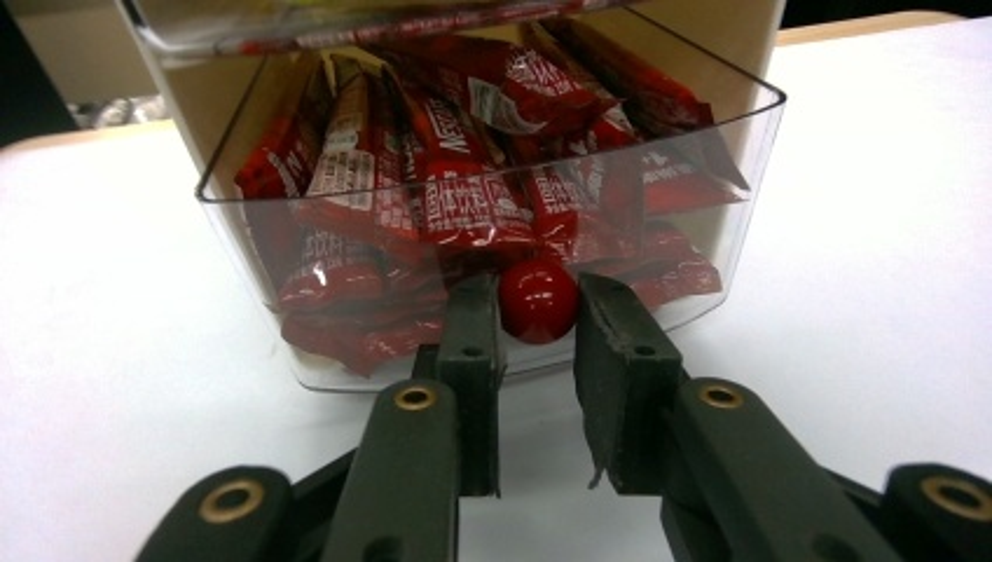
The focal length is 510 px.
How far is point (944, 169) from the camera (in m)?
0.229
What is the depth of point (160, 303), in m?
0.202
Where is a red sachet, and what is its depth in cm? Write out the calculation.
Position in the image: (335, 277)
Endpoints: (295, 270), (380, 270)
Apparent span = 380 − 295 = 85 px
True span ≈ 1.8 cm
Depth = focal length × true span / apparent span = 510 × 1.8 / 85 = 10.8 cm
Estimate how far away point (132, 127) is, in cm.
34.8
